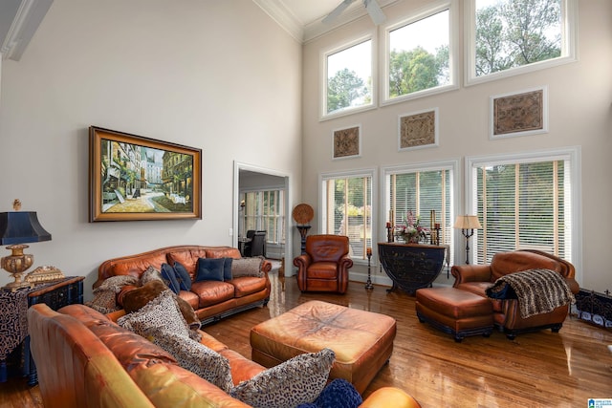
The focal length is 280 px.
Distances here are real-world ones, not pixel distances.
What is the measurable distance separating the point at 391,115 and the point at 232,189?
342 cm

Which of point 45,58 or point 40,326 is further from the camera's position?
point 45,58

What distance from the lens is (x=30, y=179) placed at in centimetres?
280

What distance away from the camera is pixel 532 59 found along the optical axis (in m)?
4.34

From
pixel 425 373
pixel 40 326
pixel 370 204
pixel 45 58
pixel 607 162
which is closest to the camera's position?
pixel 40 326

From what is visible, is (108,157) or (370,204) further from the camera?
(370,204)

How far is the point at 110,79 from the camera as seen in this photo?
3.39 m

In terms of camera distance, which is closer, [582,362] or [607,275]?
[582,362]

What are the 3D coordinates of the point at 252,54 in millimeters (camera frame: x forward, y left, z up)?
(5352, 1029, 2893)

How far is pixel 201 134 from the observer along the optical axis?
4434 mm

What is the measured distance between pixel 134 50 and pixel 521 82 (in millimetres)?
5682

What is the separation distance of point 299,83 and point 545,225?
5.59 meters

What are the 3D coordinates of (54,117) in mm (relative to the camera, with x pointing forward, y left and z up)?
(2949, 2683, 930)

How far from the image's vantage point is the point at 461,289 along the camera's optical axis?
3.54 meters

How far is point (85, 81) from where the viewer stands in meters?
3.18

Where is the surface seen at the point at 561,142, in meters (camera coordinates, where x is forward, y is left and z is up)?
(4.01, -3.72, 0.89)

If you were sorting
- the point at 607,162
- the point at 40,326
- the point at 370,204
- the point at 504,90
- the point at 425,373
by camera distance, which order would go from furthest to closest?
the point at 370,204 > the point at 504,90 > the point at 607,162 > the point at 425,373 > the point at 40,326

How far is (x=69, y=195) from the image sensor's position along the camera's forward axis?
3045 millimetres

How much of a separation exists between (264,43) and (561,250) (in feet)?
20.6

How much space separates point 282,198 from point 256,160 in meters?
3.30

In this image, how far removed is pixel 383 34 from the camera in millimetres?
5645

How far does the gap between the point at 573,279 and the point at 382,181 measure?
311 centimetres

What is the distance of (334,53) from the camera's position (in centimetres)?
639
